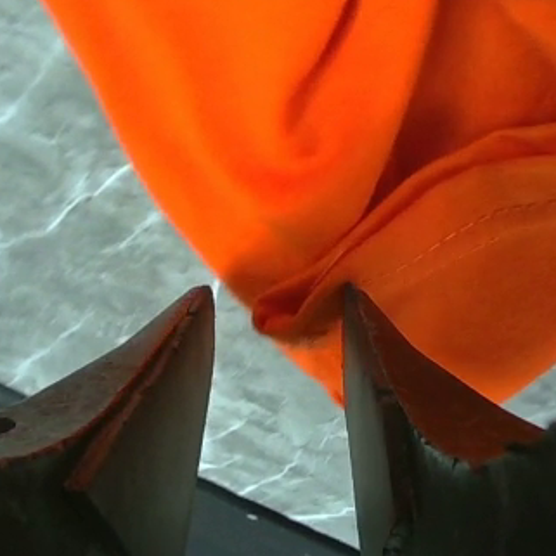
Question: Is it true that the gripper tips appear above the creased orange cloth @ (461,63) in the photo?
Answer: No.

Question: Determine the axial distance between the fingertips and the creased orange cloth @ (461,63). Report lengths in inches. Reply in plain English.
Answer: Estimated 0.9 inches.

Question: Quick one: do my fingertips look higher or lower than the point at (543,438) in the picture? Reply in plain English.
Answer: The fingertips are higher in the picture.

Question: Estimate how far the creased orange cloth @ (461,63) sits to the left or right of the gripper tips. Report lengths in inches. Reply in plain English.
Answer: My estimate is 1.4 inches right.

